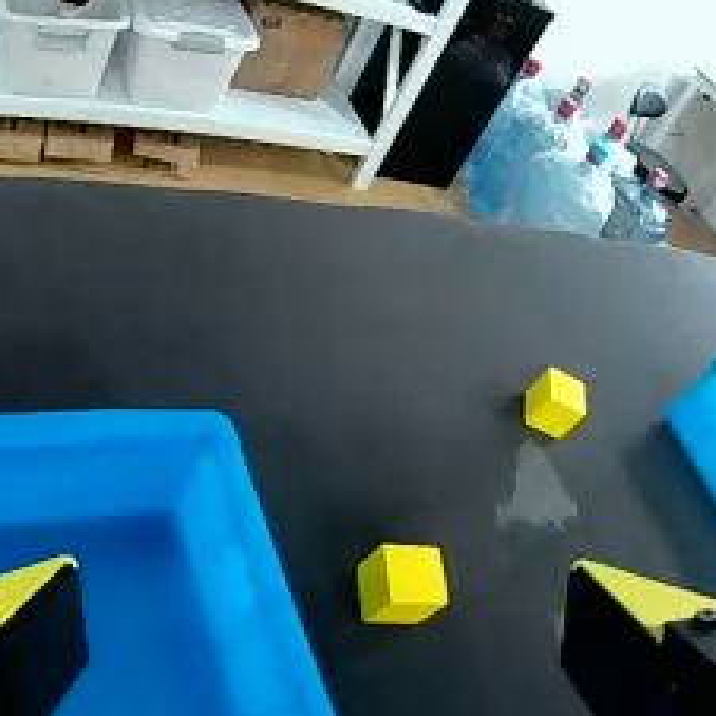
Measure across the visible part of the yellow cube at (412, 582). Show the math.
Physical span ~ 4.0 cm
Edges: (359, 582), (445, 582)
Span in pixels = 445 - 359 = 86 px
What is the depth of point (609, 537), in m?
0.389
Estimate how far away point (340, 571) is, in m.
0.305
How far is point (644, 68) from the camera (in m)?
2.656
